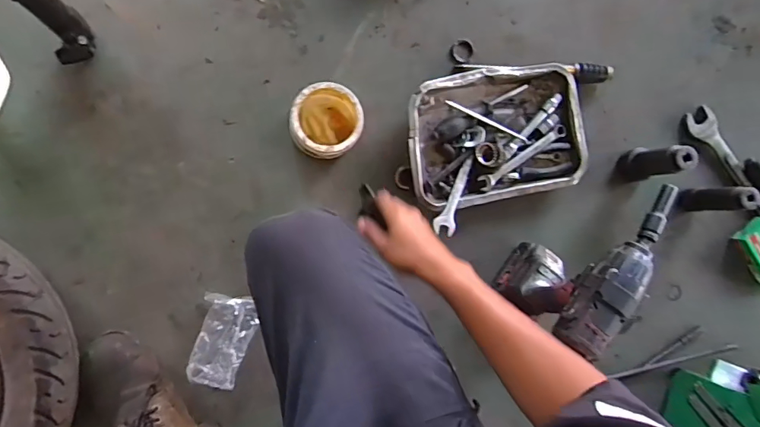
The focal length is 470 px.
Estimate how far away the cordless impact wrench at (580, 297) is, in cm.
69.6
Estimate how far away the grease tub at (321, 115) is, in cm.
72.2
